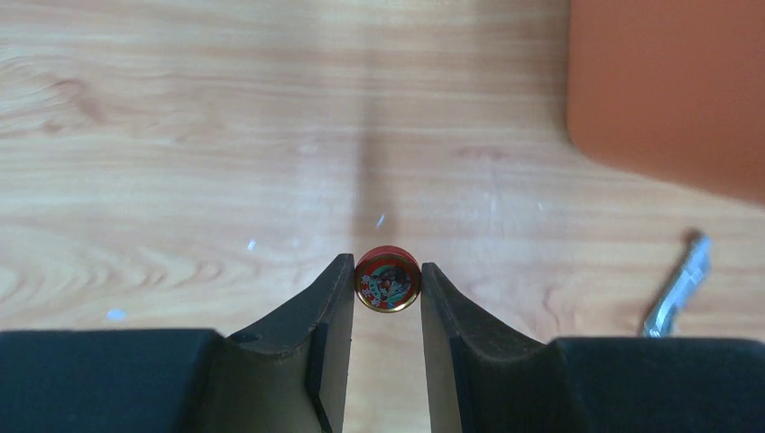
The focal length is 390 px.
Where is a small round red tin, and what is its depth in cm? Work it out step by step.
Position in the image: (389, 275)
Edges: (388, 246), (388, 312)
Apparent size = 312 - 246 = 66 px
Actual size ≈ 2.4 cm
Distance = focal length × actual size / apparent size = 390 × 2.4 / 66 = 14.2 cm
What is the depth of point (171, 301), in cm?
19.8
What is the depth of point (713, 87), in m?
0.09
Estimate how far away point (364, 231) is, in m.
0.19
